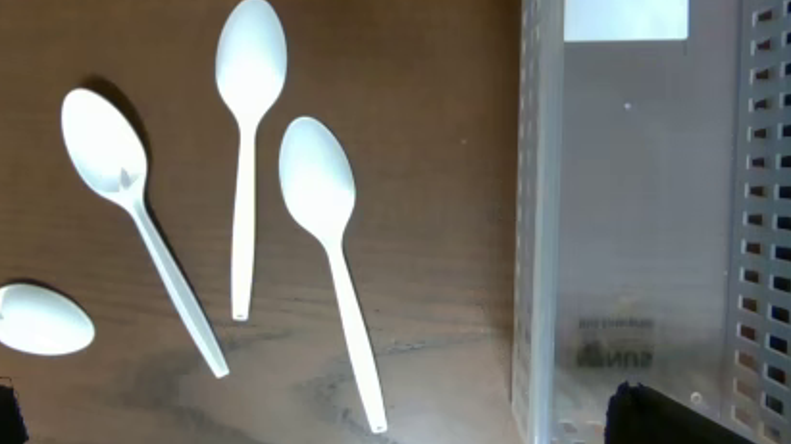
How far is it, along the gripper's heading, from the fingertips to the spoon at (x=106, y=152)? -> 23.2 centimeters
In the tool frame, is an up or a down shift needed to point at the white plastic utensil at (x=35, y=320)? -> down
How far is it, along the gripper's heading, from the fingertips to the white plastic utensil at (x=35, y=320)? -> 20.6 centimeters
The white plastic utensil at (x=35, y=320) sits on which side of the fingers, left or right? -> left
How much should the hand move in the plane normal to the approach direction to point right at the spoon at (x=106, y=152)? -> 10.4 centimeters left, 4.9 centimeters down
